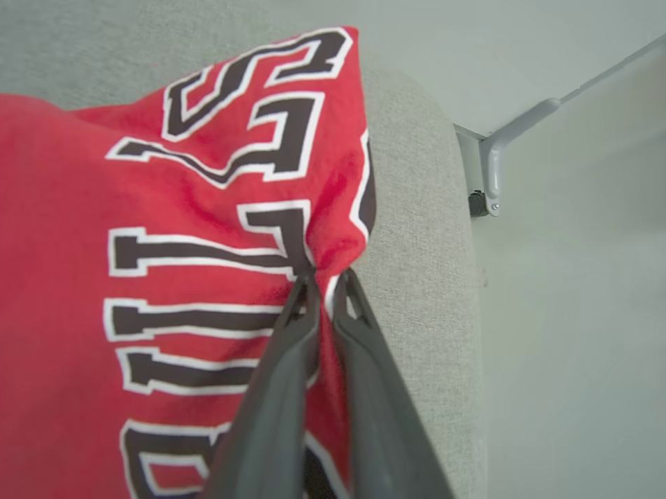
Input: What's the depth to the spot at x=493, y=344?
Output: ~78.1cm
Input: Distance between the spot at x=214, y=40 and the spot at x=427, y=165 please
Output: ~19.1cm
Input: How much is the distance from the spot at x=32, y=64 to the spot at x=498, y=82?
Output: ~78.7cm
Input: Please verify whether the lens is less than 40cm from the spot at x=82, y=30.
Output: yes
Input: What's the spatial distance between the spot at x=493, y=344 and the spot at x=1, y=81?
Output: ~87.0cm
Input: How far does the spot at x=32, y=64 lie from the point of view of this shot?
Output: ~15.7cm
